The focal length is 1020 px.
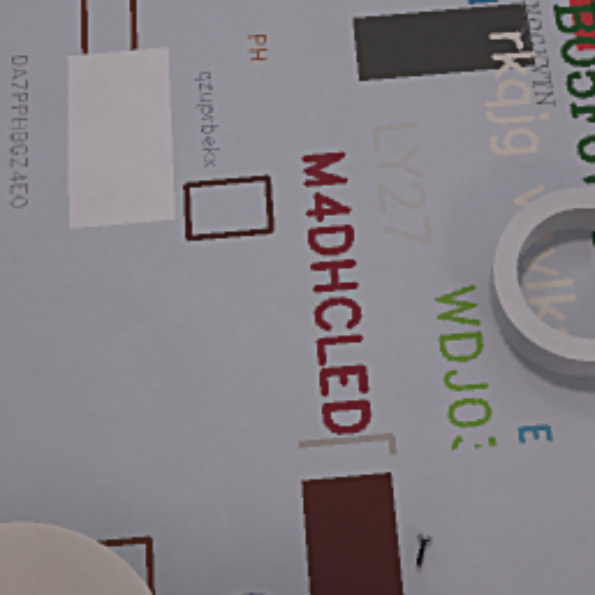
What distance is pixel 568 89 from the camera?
2.015ft

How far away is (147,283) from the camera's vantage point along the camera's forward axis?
585mm

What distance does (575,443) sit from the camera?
529mm

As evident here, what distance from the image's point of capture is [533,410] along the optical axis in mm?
537

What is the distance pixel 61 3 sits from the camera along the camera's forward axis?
2.179 ft

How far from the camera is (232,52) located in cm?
64.1

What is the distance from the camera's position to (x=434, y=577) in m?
0.506

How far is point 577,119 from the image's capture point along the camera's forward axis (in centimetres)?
60.6
